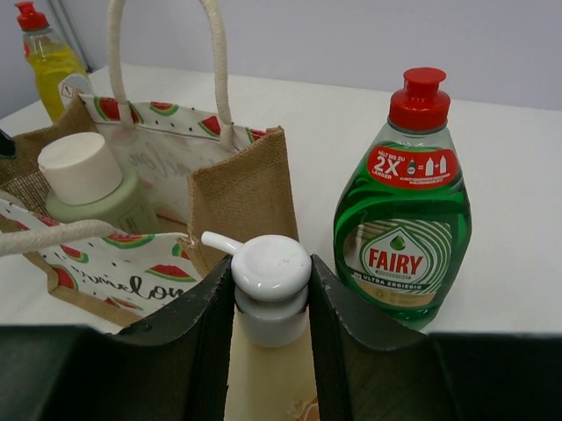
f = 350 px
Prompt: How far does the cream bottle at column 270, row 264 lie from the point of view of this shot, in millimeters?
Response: 129 mm.

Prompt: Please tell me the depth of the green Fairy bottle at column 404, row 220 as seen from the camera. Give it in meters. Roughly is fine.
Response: 0.21 m.

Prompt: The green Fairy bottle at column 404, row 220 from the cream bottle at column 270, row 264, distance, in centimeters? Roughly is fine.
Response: 11 cm.

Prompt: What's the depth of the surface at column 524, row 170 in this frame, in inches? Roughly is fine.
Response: 17 in.

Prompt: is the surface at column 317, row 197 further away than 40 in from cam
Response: No.

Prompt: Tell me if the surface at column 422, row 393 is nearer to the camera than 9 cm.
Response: Yes.

